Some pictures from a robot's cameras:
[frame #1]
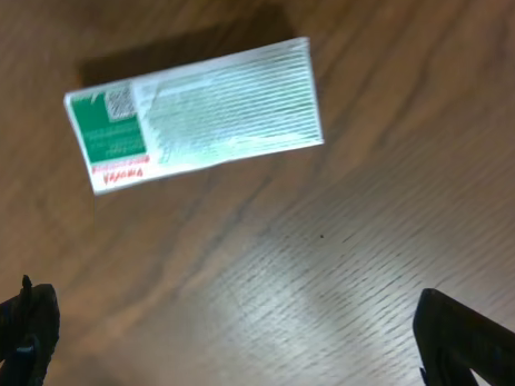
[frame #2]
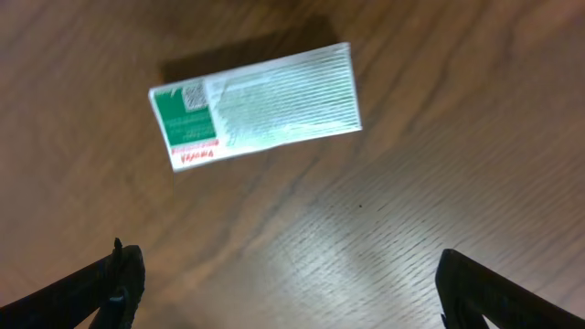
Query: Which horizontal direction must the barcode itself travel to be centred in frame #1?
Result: right
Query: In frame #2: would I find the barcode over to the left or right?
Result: left
